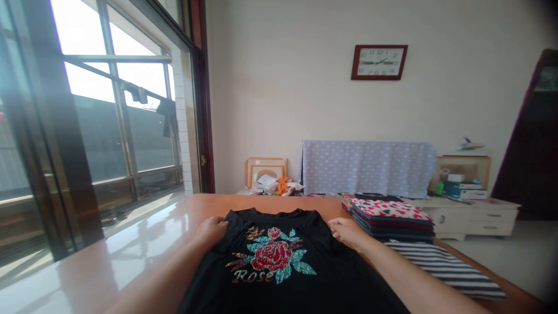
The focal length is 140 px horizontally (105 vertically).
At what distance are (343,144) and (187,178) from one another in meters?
1.740

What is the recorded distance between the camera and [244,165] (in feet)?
5.576

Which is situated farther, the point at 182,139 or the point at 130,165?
the point at 130,165

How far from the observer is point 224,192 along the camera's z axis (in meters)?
1.657

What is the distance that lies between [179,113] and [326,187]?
1798mm

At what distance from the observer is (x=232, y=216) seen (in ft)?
2.070

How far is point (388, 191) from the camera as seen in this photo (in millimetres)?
1516

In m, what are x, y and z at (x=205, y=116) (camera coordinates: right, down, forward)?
(-0.710, -0.565, 1.324)

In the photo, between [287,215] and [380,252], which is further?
[287,215]

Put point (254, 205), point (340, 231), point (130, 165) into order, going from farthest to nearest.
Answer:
point (130, 165), point (254, 205), point (340, 231)

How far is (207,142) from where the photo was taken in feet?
4.581

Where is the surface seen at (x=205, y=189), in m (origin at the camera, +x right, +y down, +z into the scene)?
(-0.817, 0.405, 1.516)

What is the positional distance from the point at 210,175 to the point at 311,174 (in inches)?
42.65

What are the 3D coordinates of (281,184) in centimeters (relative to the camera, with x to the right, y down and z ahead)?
(1.3, 31.8, 141.3)

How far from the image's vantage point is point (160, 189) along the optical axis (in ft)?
5.206

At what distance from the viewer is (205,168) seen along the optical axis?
1.447 m

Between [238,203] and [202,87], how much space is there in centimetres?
137.6

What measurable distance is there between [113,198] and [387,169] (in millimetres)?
3056

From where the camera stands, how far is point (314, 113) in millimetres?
1674

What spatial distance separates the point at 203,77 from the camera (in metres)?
1.233

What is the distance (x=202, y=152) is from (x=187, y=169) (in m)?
0.339

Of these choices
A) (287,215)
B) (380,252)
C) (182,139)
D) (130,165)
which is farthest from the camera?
(130,165)

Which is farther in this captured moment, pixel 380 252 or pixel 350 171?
pixel 350 171
